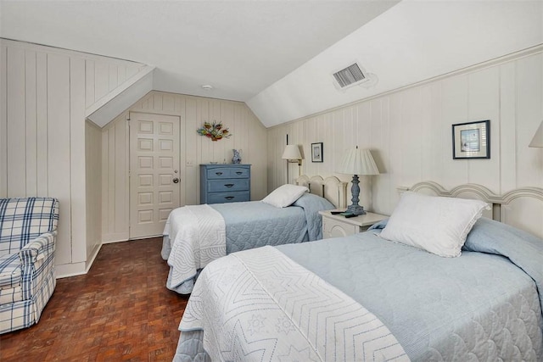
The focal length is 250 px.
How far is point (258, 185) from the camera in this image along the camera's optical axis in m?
5.20

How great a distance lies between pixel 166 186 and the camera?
4453 mm

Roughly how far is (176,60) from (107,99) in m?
0.91

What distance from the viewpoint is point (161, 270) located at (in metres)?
2.96

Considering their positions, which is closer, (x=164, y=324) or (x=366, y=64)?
(x=164, y=324)

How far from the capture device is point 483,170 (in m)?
1.93

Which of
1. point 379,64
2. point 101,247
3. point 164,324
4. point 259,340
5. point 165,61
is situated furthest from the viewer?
point 101,247

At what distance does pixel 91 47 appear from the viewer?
263 centimetres

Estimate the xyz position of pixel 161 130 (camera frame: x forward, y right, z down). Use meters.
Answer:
(4.38, -1.90, -0.87)

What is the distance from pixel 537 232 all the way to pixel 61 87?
433 centimetres

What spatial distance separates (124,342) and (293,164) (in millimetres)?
3288

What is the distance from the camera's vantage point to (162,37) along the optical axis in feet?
7.97

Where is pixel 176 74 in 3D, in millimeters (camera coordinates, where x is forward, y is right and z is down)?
(3426, -1279, -1446)

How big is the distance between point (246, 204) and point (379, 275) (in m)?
2.32

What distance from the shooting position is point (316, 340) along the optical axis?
2.55 ft

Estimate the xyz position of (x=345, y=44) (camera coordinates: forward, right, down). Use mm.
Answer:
(2477, 726, -1335)

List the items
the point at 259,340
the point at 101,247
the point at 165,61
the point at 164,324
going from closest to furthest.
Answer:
the point at 259,340 < the point at 164,324 < the point at 165,61 < the point at 101,247

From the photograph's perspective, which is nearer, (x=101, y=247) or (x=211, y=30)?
(x=211, y=30)

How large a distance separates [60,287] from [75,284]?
12cm

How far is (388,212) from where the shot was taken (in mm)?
2721

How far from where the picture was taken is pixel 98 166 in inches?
151

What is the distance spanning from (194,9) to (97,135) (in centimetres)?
255

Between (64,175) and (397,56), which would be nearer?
(397,56)
